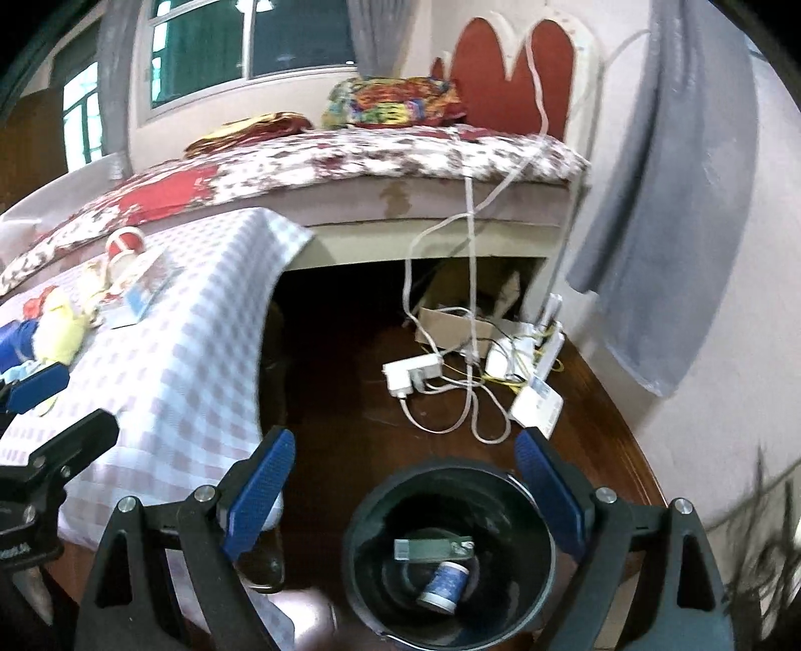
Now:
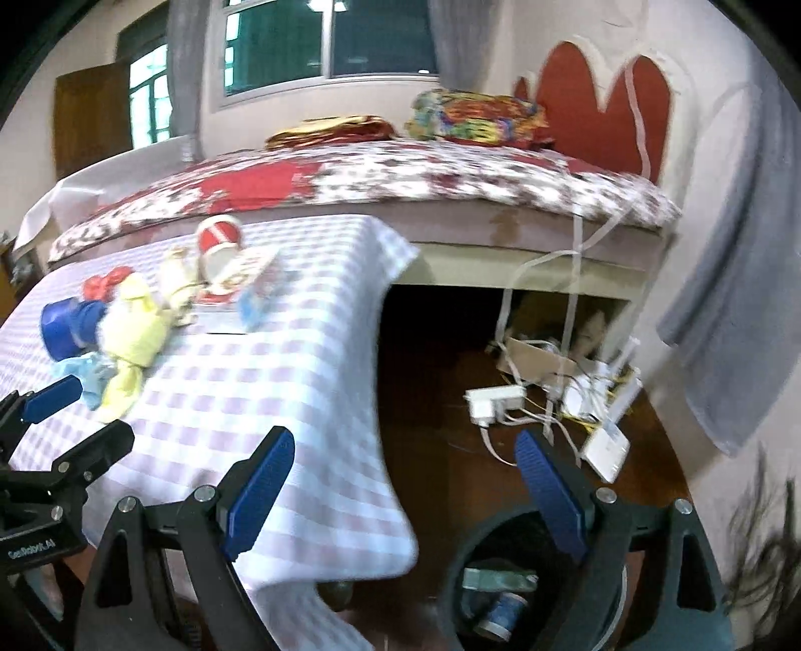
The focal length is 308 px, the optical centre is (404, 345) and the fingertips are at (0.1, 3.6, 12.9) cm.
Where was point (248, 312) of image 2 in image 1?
[137, 305]
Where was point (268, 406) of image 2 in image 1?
[141, 376]
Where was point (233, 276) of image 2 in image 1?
[128, 277]
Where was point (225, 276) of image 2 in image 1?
[122, 278]
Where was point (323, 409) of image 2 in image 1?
[181, 374]
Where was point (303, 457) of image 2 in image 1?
[158, 411]
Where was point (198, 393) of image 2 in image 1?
[100, 376]
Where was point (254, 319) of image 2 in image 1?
[142, 311]
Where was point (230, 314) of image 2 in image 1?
[122, 308]
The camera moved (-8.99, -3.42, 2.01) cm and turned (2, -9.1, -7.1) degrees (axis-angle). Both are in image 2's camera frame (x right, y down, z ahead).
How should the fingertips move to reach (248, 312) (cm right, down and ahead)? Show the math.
Match in image 1: (137, 305)
Lens distortion: too large to triangulate
Depth by eye ≈ 24.7 cm
Right of the camera ≈ -13.8 cm
Down from the camera ≈ -2.9 cm
Offset = (right, down, depth) − fingertips = (-13.8, -2.9, 24.7) − (0.1, 3.6, 12.9) = (-13.9, -6.5, 11.8) cm
If I closed now, would that point be between the fingertips? no
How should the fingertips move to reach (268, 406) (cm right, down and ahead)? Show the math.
Match in image 1: (141, 376)
Lens distortion: too large to triangulate
Depth by eye ≈ 18.7 cm
Right of the camera ≈ -9.0 cm
Down from the camera ≈ 4.1 cm
Offset = (right, down, depth) − fingertips = (-9.0, 4.1, 18.7) − (0.1, 3.6, 12.9) = (-9.1, 0.5, 5.8) cm
If I closed now, would that point be between the fingertips? no
